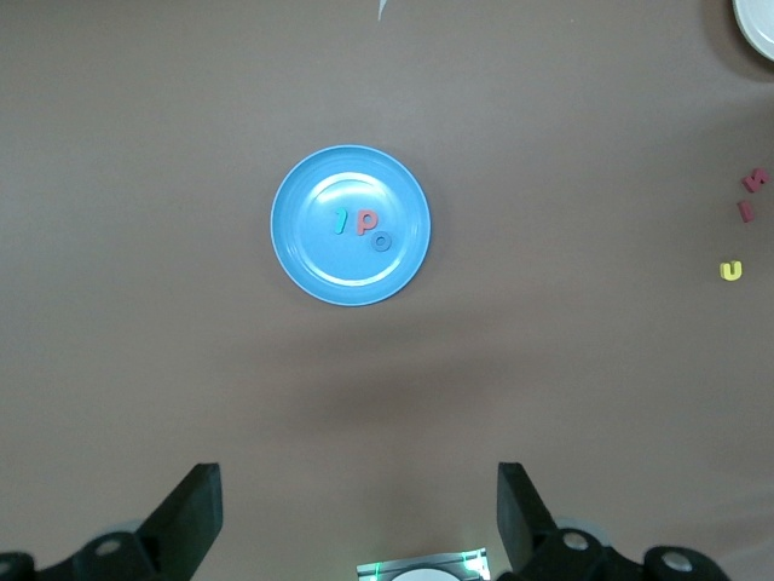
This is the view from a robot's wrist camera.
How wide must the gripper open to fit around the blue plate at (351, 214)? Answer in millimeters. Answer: About 197mm.
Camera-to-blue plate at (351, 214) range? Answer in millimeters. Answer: About 595mm.
